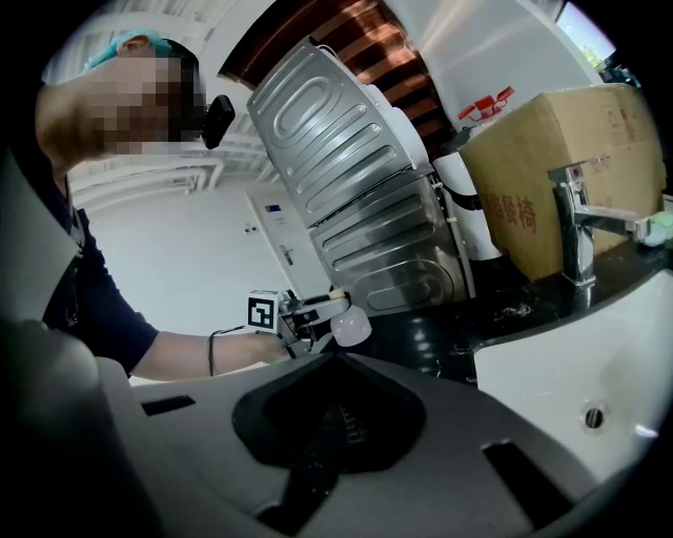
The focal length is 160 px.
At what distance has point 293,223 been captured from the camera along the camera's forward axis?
2.544 metres

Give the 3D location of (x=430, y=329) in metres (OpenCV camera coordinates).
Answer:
(0.159, 0.097, 0.240)

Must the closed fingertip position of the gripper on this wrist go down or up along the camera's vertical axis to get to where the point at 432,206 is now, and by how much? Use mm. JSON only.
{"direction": "up", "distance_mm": 252}

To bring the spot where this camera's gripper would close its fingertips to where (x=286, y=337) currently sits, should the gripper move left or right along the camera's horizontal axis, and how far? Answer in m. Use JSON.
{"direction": "left", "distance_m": 0.082}

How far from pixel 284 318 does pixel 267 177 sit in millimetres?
2752

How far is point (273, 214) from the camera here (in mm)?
2294

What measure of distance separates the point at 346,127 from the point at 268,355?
68.5 centimetres

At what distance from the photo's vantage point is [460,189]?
79.1cm

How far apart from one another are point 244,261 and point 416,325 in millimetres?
1987

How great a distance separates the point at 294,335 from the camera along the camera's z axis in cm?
26.7

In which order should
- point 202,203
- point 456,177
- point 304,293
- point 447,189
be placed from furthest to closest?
point 304,293 → point 202,203 → point 447,189 → point 456,177

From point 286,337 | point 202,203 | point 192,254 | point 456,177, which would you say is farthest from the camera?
point 202,203

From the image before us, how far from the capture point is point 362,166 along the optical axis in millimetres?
464

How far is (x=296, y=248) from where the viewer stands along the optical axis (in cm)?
244.7

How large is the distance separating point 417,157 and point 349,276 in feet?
1.667

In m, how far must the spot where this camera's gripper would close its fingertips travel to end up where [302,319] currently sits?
0.177

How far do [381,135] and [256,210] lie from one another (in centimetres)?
217.3

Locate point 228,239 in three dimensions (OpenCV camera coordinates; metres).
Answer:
(-1.307, -0.404, 1.688)

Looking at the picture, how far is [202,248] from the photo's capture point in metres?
1.428

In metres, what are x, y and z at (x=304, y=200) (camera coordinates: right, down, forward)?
(-0.134, -0.299, 0.617)

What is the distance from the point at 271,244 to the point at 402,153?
207.1 cm

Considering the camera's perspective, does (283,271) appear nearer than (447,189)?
No

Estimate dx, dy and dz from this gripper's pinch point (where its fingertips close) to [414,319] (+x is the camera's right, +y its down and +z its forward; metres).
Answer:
(0.159, 0.040, 0.178)

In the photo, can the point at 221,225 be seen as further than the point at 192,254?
Yes

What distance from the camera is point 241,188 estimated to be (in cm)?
195.7

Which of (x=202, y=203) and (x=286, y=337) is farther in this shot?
(x=202, y=203)

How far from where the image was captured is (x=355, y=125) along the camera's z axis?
0.411 m
